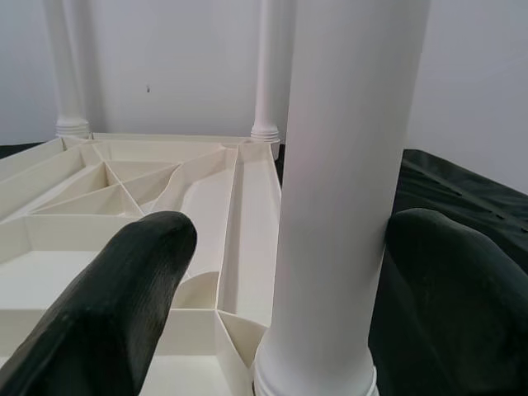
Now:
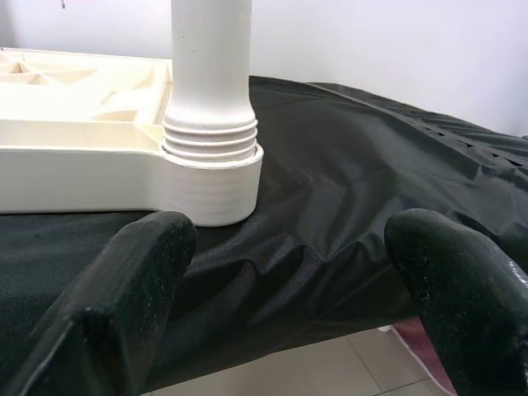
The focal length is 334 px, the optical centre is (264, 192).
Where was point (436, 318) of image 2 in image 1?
on the gripper
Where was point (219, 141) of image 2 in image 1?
out of view
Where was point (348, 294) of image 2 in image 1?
out of view
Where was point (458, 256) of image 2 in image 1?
on the gripper
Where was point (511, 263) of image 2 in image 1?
on the gripper
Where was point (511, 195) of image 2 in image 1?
out of view
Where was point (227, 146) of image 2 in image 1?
out of view
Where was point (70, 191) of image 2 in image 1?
out of view
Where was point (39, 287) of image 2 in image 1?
out of view
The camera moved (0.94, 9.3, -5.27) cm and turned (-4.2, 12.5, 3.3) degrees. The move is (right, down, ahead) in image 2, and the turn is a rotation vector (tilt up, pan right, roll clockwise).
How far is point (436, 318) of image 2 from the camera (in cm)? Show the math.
In image 1: it moves with the camera, so can't triangulate
Depth ~ 7.6 cm
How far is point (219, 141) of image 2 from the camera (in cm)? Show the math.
In image 1: out of view, so can't triangulate
Depth ~ 15.9 cm
